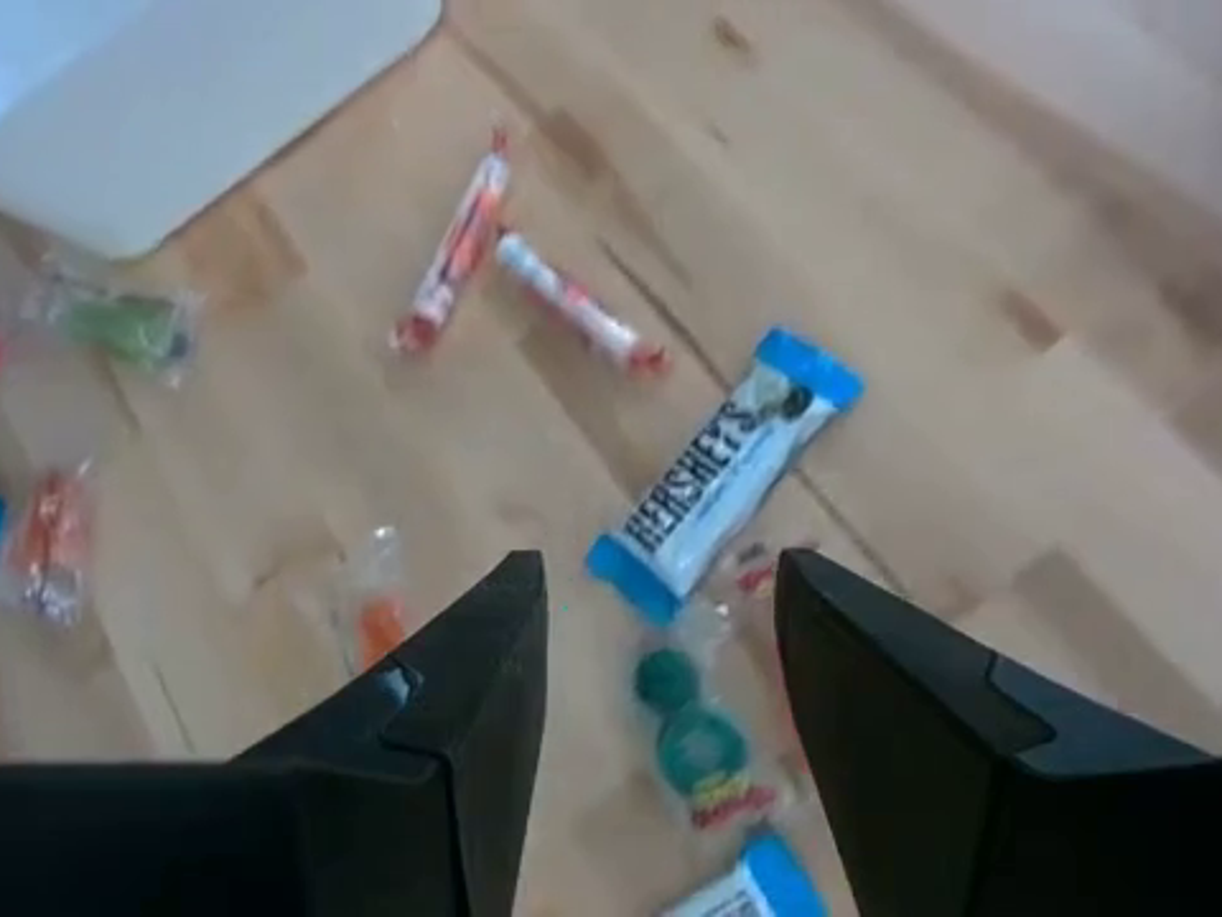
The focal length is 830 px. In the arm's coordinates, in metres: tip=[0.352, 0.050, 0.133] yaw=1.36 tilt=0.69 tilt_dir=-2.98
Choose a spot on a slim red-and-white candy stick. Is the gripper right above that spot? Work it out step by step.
Slim red-and-white candy stick: at (612, 334)
Where the gripper would land: (781, 642)
Error right in the image ≈ -0.047 m
Error up in the image ≈ 0.095 m
Image right, in the arm's axes = (cos(yaw), sin(yaw)) = (cos(1.36), sin(1.36)) = (0.209, 0.978)
Image up, in the arm's axes = (-sin(yaw), cos(yaw)) = (-0.978, 0.209)
Move = error right × image right + error up × image up = -0.047 × (0.209, 0.978) + 0.095 × (-0.978, 0.209) = (-0.103, -0.026) m
Target = tip + move = (0.352, 0.050) + (-0.103, -0.026) = (0.249, 0.024) m
Length of the move = √((-0.103)² + (-0.026)²) = 0.106 m
Lined up (within 0.02 m)? 0.106 ≥ 0.02, so no
